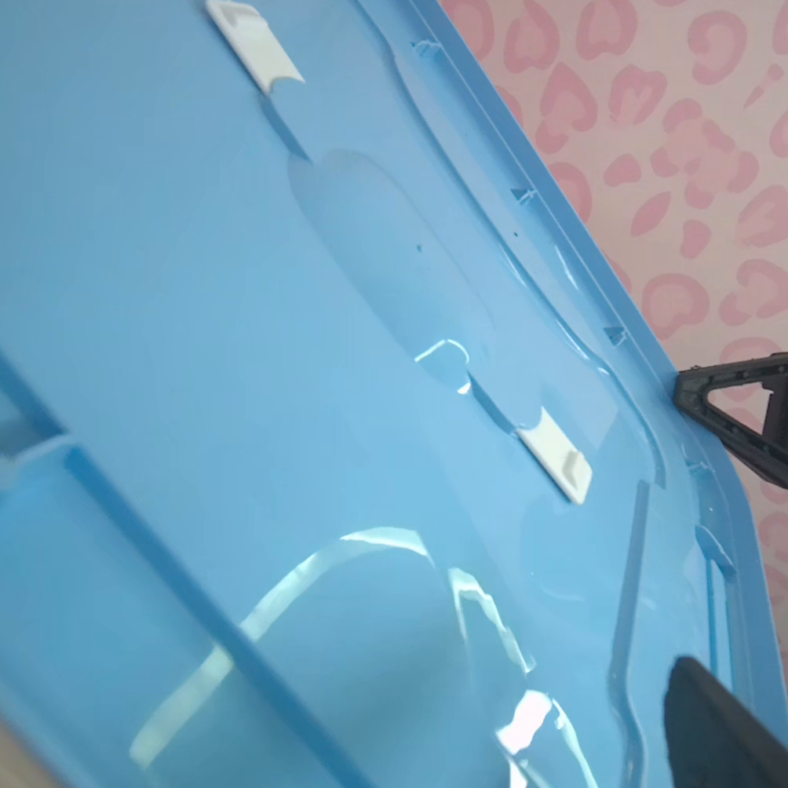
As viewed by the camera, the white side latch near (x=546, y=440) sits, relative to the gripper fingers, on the right.
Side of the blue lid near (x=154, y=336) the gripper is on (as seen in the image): right
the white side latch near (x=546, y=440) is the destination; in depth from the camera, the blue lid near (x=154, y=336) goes farther
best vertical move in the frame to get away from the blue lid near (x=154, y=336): down
